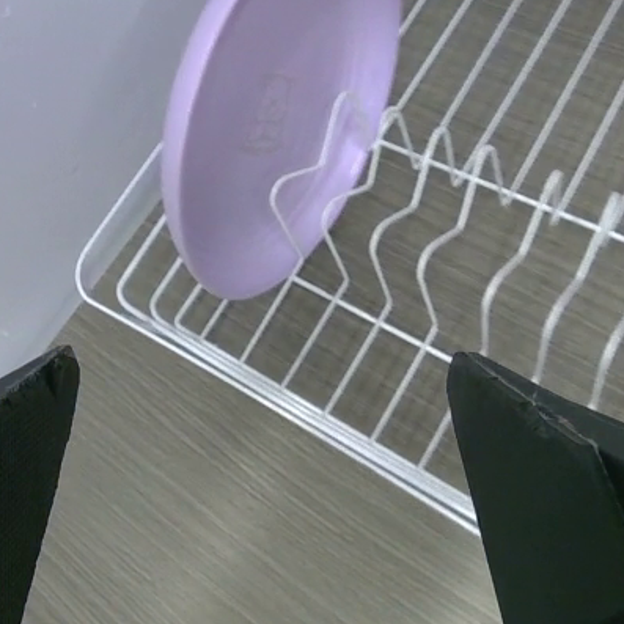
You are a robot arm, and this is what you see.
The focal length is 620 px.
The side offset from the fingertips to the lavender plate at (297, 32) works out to 1.3 cm to the right.
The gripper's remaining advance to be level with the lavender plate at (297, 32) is 21.7 cm.
